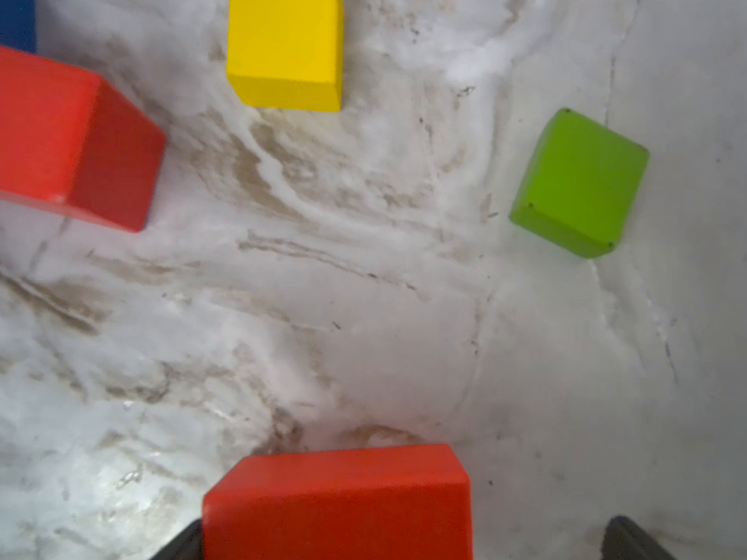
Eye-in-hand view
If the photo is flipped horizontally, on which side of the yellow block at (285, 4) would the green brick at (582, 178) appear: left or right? left
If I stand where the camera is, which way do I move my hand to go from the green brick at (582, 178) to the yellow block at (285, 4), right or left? left
